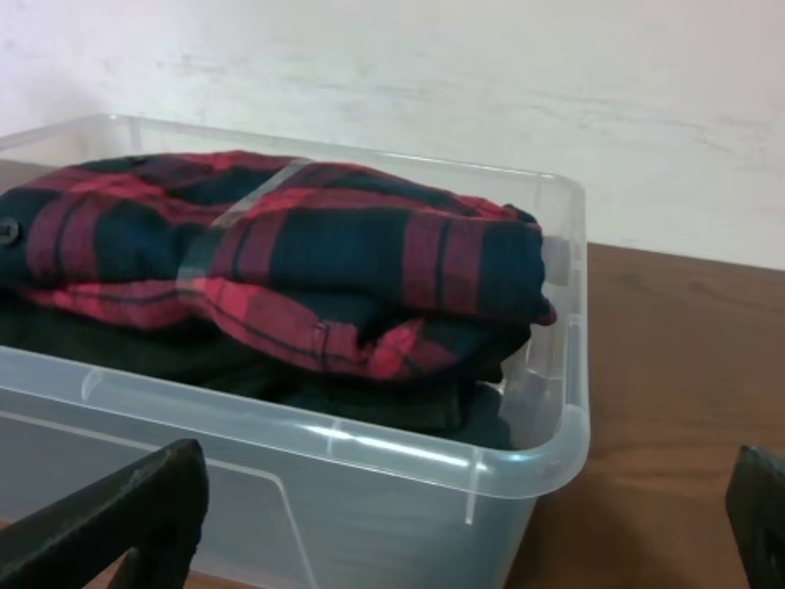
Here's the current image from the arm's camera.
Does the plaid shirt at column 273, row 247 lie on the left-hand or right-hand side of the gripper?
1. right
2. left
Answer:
2
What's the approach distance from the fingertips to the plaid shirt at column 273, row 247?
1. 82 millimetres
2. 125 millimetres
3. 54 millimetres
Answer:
2
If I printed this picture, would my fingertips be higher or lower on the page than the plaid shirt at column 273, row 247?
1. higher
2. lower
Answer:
2
